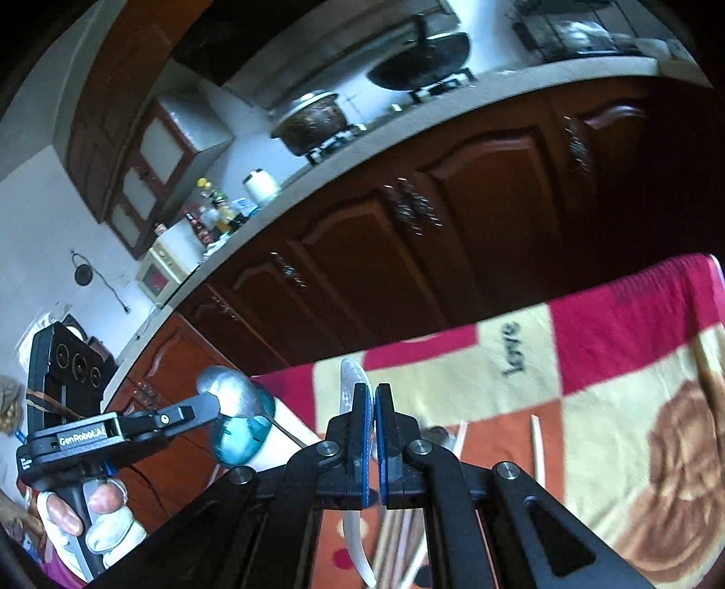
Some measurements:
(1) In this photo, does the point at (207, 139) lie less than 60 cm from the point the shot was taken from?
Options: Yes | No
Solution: No
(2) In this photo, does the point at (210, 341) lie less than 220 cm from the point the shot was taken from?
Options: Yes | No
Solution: Yes
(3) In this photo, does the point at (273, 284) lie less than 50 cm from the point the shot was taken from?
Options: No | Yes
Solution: No
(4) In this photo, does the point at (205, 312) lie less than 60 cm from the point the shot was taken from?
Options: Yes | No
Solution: No
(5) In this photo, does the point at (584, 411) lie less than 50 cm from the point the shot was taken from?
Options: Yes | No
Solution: Yes
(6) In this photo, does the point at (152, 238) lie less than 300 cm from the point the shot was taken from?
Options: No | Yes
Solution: Yes
